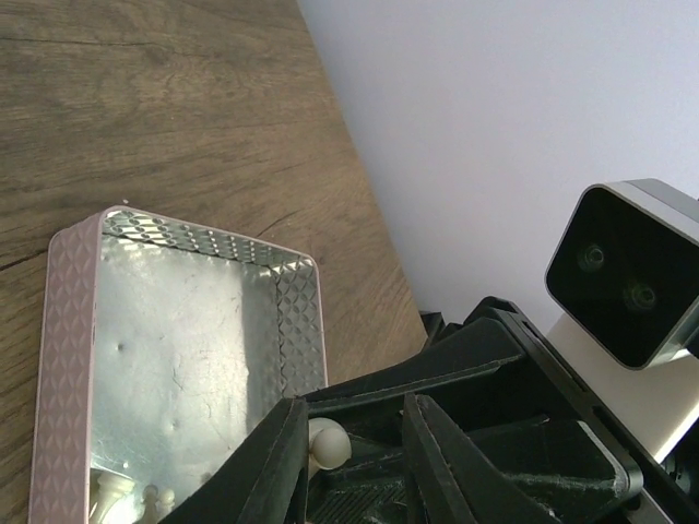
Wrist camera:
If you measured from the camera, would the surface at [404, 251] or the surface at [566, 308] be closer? The surface at [566, 308] is the nearer one.
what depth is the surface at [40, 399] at Its depth is about 20.5 centimeters.
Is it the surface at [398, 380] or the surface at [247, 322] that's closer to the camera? I'd say the surface at [398, 380].
